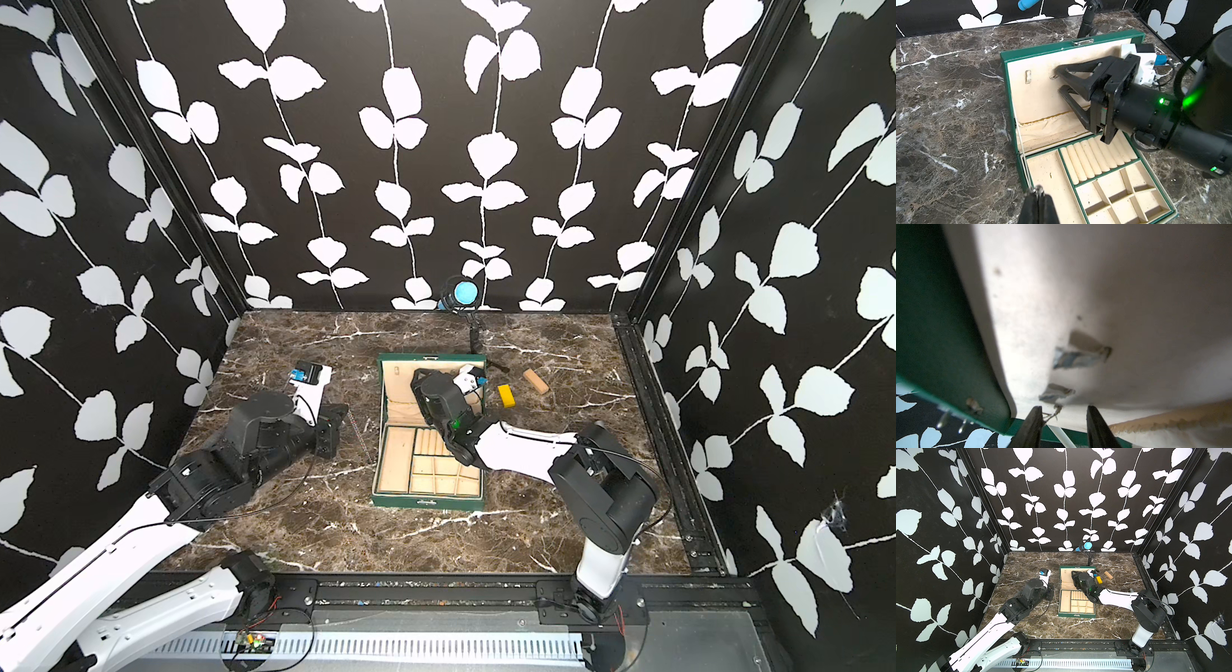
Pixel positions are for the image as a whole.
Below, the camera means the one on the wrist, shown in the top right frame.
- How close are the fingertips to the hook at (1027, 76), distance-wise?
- 18 cm from the fingertips.
